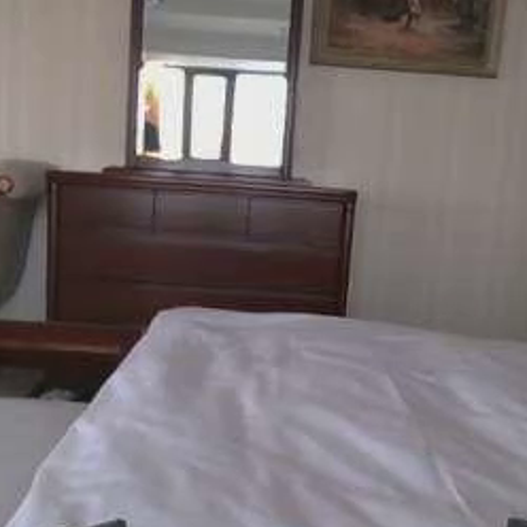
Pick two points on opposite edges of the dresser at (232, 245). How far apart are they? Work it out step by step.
True size: about 112.9 cm
Opposite edges: (49, 245), (349, 245)
Size in pixels = 349 - 49 = 300 px
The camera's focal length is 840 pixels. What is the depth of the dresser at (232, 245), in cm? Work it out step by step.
Distance from the camera = focal length * true size / size in pixels = 840 * 112.9 / 300 = 316.1 cm
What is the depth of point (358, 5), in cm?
344.7
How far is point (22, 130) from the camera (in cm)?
350.6
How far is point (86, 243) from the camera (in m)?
3.151
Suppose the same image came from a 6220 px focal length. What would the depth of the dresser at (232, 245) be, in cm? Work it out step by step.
Distance from the camera = focal length * true size / size in pixels = 6220 * 112.9 / 300 = 2340.8 cm
